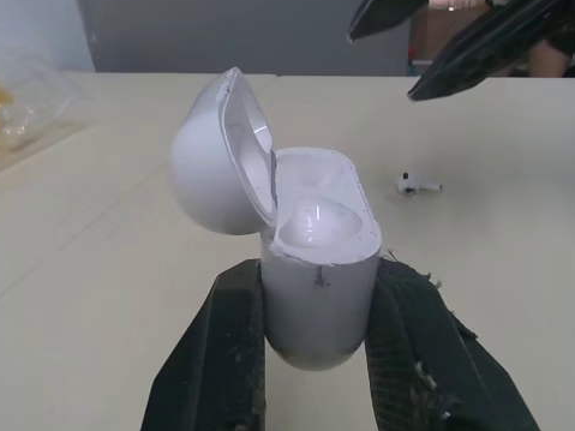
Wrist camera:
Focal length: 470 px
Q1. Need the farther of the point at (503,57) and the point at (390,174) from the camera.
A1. My answer is the point at (390,174).

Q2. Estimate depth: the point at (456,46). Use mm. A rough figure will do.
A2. About 187 mm from the camera.

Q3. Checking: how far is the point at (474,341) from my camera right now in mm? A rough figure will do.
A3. Somewhere near 68 mm.

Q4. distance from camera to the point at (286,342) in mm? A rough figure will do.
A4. About 83 mm.

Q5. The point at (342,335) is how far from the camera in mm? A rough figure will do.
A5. The depth is 82 mm.

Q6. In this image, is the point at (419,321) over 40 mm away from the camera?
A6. yes

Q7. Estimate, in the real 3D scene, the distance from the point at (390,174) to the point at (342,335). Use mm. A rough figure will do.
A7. Looks like 286 mm.

